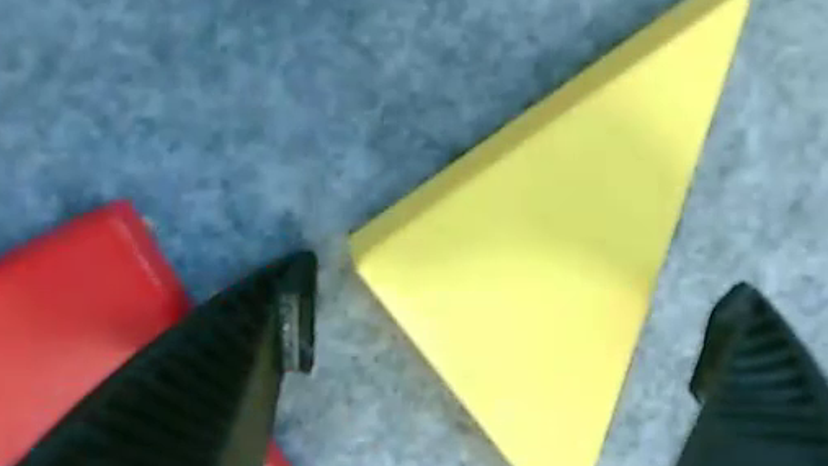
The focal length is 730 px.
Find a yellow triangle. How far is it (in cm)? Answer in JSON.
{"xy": [516, 265], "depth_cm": 11.2}
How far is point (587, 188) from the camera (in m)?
0.110
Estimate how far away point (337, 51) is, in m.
0.107
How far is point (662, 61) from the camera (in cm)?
10.6
